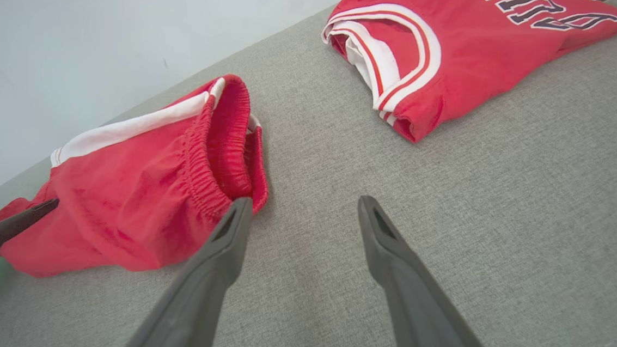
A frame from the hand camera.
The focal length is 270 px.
- closer to camera: the spot at (324, 337) or the spot at (512, 23)?
= spot at (324, 337)
- Which of these is closer to the viewer: the spot at (442, 193) or the spot at (79, 235)?
= spot at (442, 193)
- what is distance of the spot at (481, 315) to the camera
(in inches) Leave out the unit.
= 5
- In this picture, how far from the camera is the spot at (133, 303) in inches? Leave out the unit.
= 7
